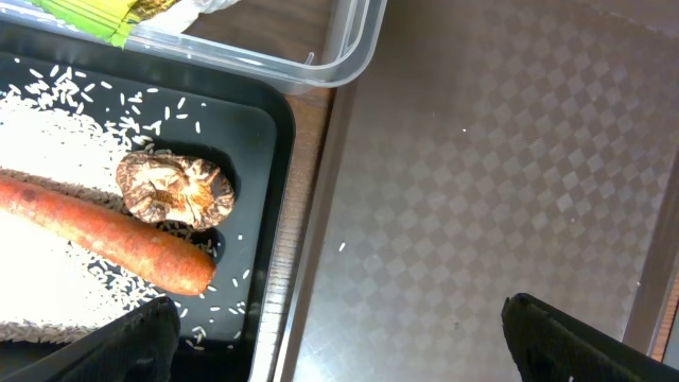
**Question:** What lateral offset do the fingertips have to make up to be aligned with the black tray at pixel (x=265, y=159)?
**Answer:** Left: 4.9cm.

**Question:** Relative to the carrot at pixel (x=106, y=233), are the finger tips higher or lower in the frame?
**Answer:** Lower.

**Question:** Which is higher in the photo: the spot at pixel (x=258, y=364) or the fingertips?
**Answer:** The fingertips.

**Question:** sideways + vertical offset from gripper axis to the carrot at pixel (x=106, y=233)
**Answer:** Left: 12.9cm, down: 3.2cm.

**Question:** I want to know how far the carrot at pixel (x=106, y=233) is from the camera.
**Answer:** 18.8cm.

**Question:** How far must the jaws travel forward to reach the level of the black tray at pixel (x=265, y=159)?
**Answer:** 13.8cm.

